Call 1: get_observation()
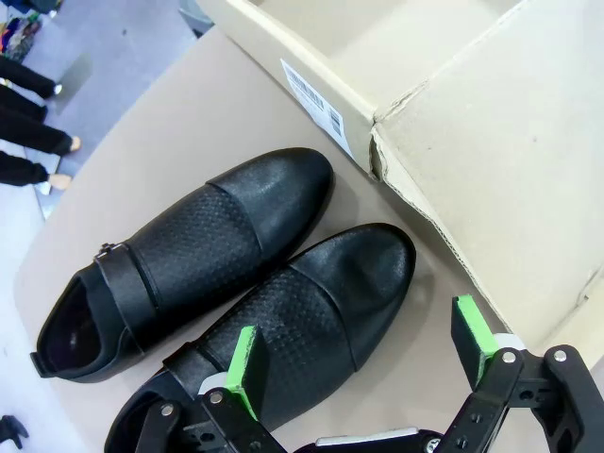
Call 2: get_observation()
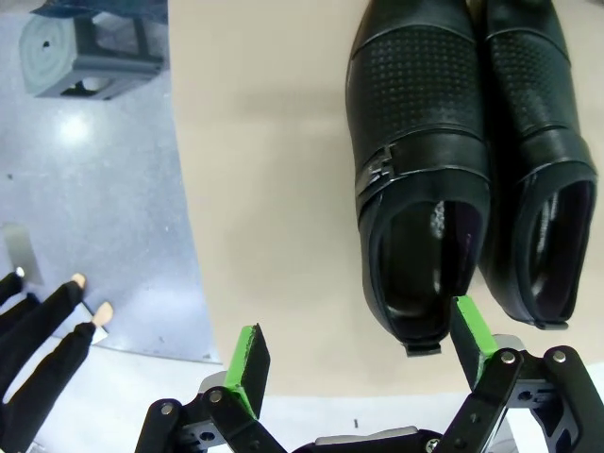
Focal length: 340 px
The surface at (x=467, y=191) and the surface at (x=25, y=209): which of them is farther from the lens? The surface at (x=25, y=209).
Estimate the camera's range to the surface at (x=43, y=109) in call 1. 169.9 centimeters.
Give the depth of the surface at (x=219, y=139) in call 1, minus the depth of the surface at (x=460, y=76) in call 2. 10.3 centimeters.
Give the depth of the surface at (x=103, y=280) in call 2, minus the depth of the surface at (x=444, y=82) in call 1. 138.7 centimeters.
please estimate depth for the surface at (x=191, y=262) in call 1 20.5 centimeters.
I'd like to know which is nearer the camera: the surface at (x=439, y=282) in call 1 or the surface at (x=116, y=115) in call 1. The surface at (x=439, y=282) in call 1.
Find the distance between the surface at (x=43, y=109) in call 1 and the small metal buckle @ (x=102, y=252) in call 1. 233.6 centimeters.
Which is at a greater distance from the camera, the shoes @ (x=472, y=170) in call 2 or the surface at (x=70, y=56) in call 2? The surface at (x=70, y=56) in call 2.
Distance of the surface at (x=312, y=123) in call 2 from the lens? 25.2 centimeters.
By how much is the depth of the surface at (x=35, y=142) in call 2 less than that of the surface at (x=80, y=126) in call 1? 32.2 centimeters.
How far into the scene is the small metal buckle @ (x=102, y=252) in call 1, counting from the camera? 20.6 centimeters.
